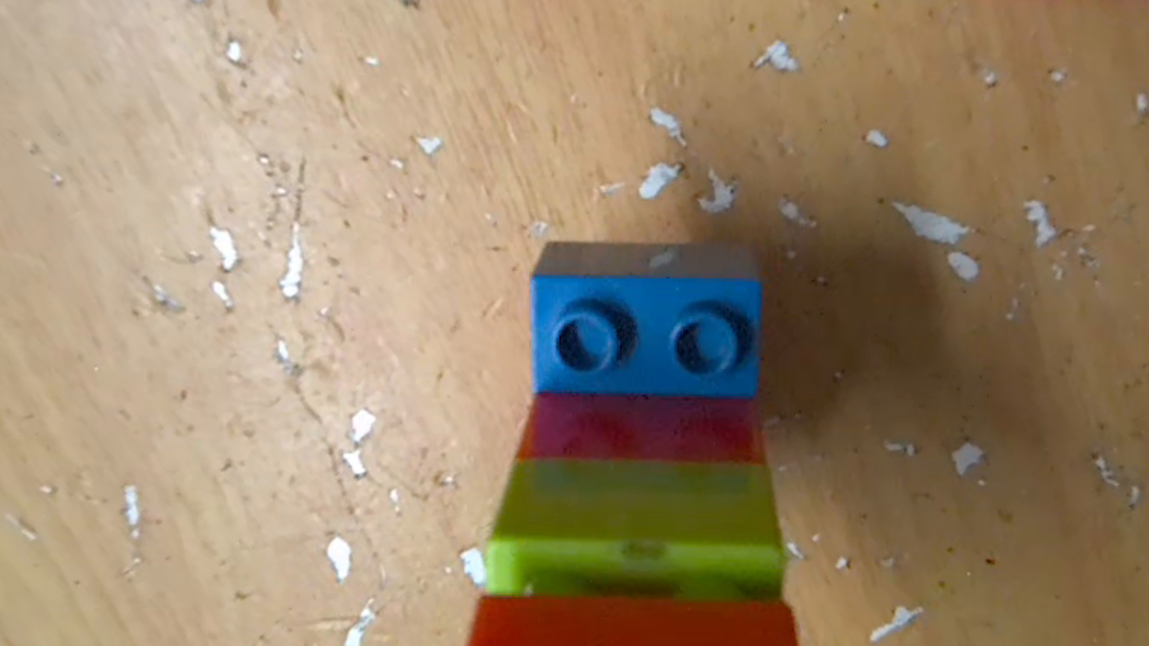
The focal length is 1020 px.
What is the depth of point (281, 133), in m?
0.194
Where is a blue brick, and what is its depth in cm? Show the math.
Location: (643, 318)
Endpoints: (533, 317), (760, 322)
Size in pixels = √((760 - 533)² + (322 - 317)²) = 227 px
True size ≈ 3.1 cm
Distance = focal length · true size / size in pixels = 1020 · 3.1 / 227 = 13.9 cm
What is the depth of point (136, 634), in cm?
22.7
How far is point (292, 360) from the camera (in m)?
0.206
